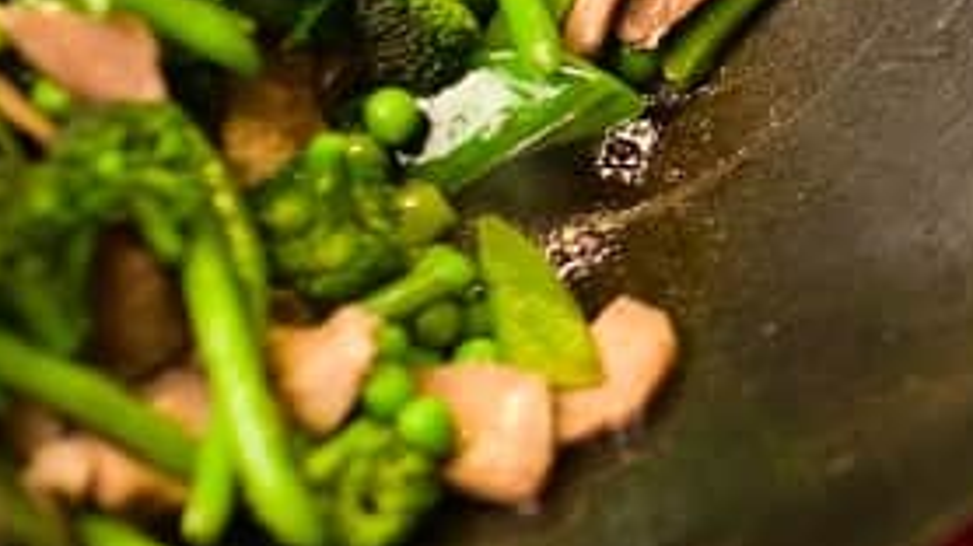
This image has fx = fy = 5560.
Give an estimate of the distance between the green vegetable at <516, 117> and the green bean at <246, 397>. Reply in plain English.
Measured in 3D, the distance from the green vegetable at <516, 117> to the green bean at <246, 397> is 4.6 in.

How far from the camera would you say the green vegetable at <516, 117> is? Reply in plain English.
The green vegetable at <516, 117> has a depth from the camera of 42.7 in.

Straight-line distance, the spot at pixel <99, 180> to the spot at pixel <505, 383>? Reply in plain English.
A string stretched from the spot at pixel <99, 180> to the spot at pixel <505, 383> would measure 3.4 in.

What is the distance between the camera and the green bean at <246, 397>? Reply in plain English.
The camera is separated from the green bean at <246, 397> by 38.7 in.

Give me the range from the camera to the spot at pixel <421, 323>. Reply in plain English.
The depth at the spot at pixel <421, 323> is 40.6 in.

